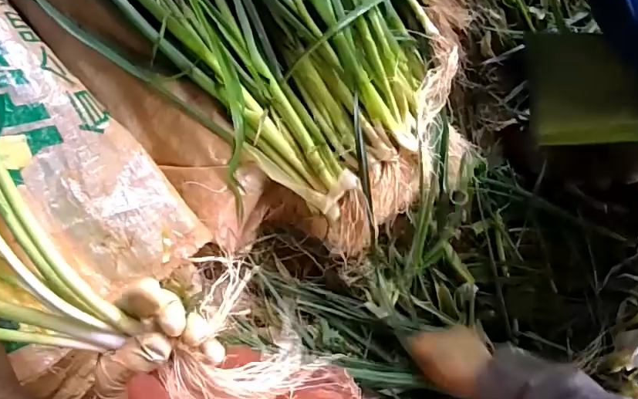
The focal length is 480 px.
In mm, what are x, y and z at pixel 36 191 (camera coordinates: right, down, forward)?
(-268, -9, 395)

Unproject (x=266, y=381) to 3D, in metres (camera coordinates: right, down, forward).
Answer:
(-0.039, 0.137, 0.339)

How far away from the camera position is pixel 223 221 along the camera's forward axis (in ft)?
1.760

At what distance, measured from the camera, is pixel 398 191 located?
0.573 meters

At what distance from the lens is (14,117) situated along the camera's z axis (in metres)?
0.378

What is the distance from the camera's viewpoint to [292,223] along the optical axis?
0.616 meters

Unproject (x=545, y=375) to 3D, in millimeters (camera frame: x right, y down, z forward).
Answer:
(232, 177, 421)

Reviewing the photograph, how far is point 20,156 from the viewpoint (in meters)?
0.382

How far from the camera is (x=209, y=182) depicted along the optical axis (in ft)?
1.693

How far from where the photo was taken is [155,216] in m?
0.454

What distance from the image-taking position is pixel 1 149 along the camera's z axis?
1.203 ft

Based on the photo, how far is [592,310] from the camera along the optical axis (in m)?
0.603
